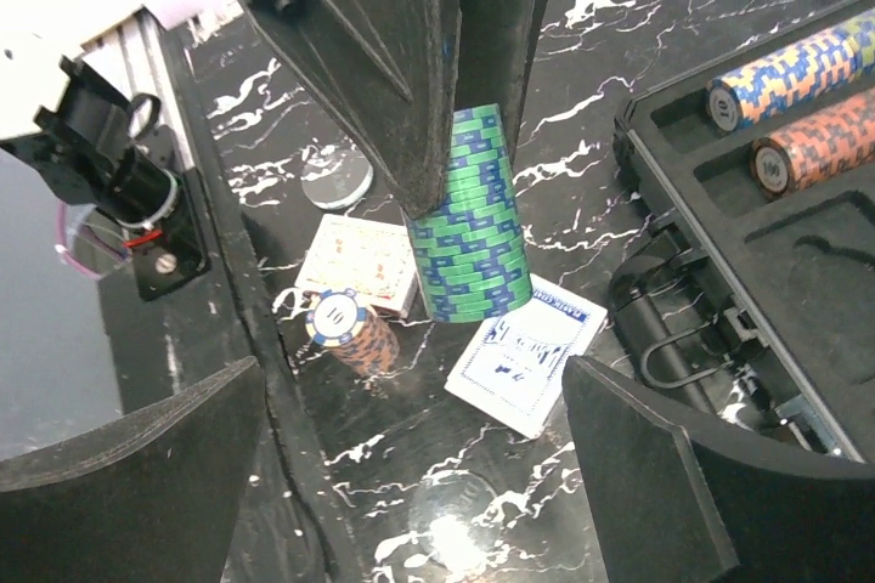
Robot, is the case located at <808, 264> under 20 centimeters from your finger tips?
no
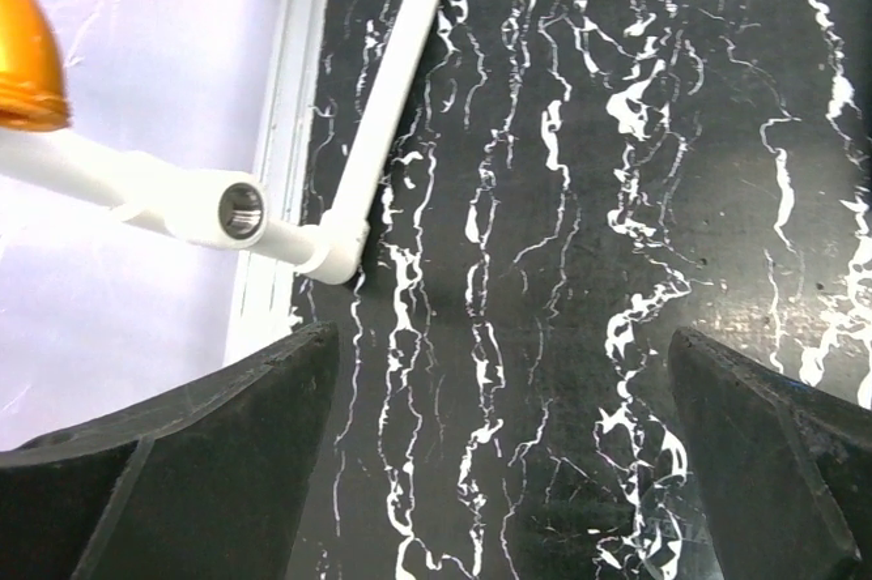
Robot, is the orange fitting located at <13, 63> under 30 centimeters from your finger tips?
yes
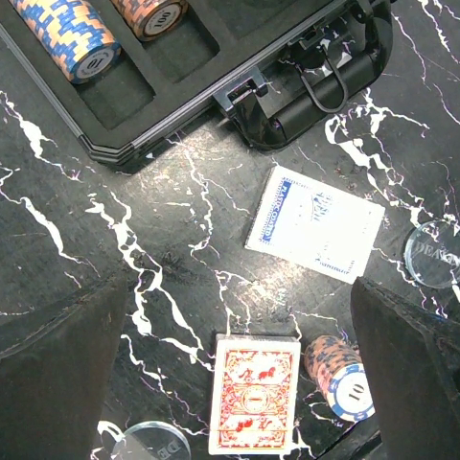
Robot, is the case located at <193, 71> under 36 centimeters from your finger tips?
yes
